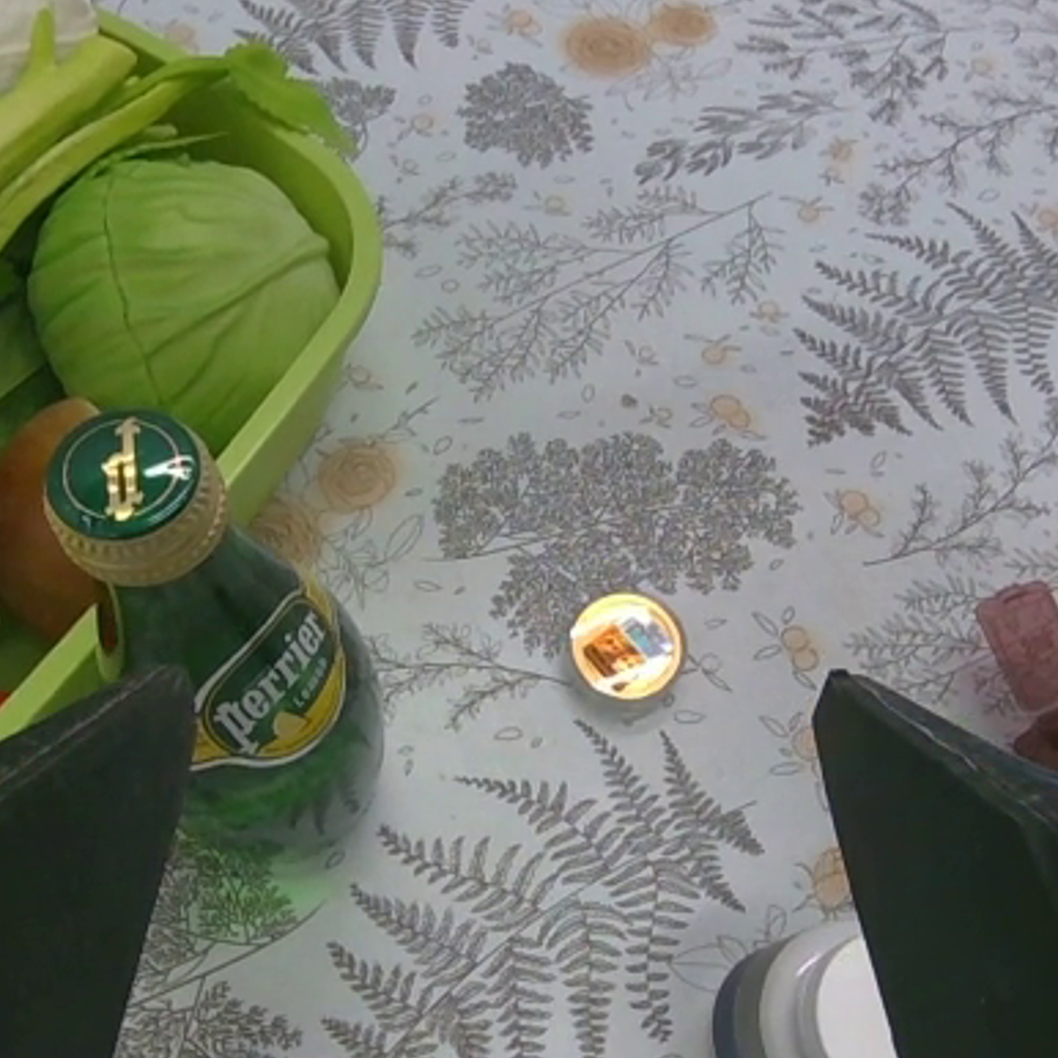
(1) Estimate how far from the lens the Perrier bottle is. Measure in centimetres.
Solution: 24.1 cm.
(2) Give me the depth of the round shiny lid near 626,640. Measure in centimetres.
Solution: 35.3 cm.
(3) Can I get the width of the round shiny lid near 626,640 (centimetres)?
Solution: 3.7 cm.
